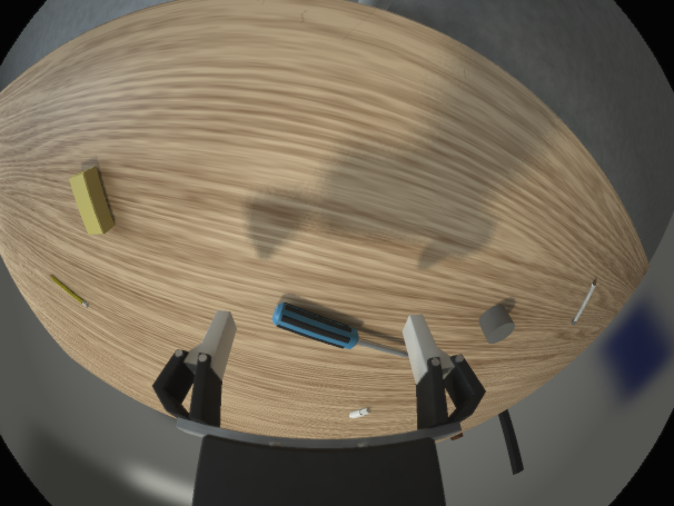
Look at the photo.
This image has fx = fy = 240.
<question>Between the pencil near 584,301 and the plug near 359,413, which is at greater depth?</question>
<answer>plug</answer>
<question>Which is at less depth: the cylinder near 496,324 or point 347,366?</question>
<answer>cylinder near 496,324</answer>
<question>Measure the straight-line distance from the pencil near 584,301 to the cylinder near 496,324. [inches] Leave out the unit.</question>
<answer>8.7</answer>
<question>Identify the one closer to the camera: the screwdriver near 324,329 or point 444,82.</question>
<answer>point 444,82</answer>
<question>How far from the camera would you say the block near 91,201 is? [inches] Leave out the unit.</question>
<answer>4.4</answer>
<question>Between point 444,82 and the screwdriver near 324,329, what's the distance? [inches] Leave out the unit.</question>
<answer>7.6</answer>
<question>Please tell me the depth of point 167,107 as seen from the camera. [inches] Leave out the unit.</question>
<answer>3.9</answer>
